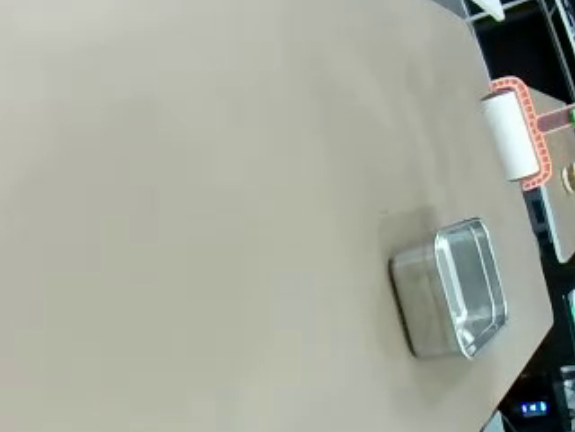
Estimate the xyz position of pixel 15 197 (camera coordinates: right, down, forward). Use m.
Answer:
(-0.135, -0.012, 0.307)

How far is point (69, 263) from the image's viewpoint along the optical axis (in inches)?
12.72

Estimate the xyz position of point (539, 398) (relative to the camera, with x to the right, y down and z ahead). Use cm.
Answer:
(111.5, 77.9, 263.9)

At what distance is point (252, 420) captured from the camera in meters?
0.402

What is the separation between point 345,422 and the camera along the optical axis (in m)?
0.489

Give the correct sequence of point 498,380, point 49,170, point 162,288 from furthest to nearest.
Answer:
point 498,380 > point 162,288 > point 49,170

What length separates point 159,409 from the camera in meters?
0.343

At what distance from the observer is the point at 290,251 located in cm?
49.1

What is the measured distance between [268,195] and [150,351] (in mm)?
175

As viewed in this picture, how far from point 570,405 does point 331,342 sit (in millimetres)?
2437

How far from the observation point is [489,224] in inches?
37.01

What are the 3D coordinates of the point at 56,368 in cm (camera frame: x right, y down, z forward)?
(-11.3, 7.2, 29.8)

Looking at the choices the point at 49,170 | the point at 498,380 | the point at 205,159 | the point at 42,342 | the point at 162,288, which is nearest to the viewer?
the point at 42,342

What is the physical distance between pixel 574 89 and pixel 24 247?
453.2 cm

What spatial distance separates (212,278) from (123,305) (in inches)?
3.12

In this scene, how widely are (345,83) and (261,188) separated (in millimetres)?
220

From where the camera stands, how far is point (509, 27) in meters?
4.566

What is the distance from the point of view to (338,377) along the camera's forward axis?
50.0 centimetres

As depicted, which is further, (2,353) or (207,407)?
(207,407)

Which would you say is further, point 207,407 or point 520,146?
point 520,146

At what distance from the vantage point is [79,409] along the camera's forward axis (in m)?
0.301

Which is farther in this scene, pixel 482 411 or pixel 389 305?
pixel 482 411

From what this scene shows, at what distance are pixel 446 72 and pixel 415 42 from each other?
11.2 centimetres
